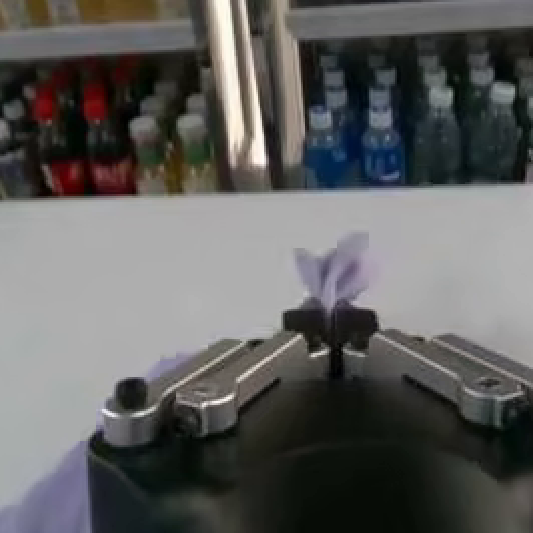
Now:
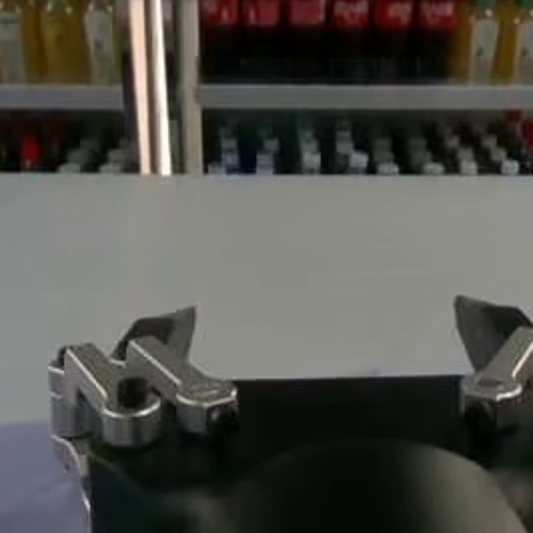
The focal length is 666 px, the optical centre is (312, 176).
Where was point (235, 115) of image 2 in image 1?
[339, 42]
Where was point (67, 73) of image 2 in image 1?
[128, 6]
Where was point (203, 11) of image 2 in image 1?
out of view
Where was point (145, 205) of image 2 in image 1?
[210, 269]
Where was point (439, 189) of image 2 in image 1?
out of view
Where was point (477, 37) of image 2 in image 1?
out of view
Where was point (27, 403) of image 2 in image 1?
out of view
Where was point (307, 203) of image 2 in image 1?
[494, 254]
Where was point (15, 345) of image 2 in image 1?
out of view
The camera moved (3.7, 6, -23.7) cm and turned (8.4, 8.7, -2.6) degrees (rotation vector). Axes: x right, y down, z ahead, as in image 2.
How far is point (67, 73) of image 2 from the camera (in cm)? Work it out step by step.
Same point in image 1: (128, 6)
Lens distortion: small
With the camera's turn undone = (128, 6) rotated by (-8.4, -8.7, 2.6) degrees = (26, 90)
Disparity in x = 26 - 67 = -41 px
Pixels from centre = 26 - 312 = -286 px
Depth = (focal length · move right - pixels from centre · move ahead) / disparity = (666 · 3.7 - (-286) · (-23.7)) / (-41) = (2464.2 - 6778.2) / (-41) = -4314 / (-41) = 105.2 cm
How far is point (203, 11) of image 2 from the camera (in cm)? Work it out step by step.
Same point in image 1: out of view, so can't triangulate
Estimated depth ≈ 102.9 cm
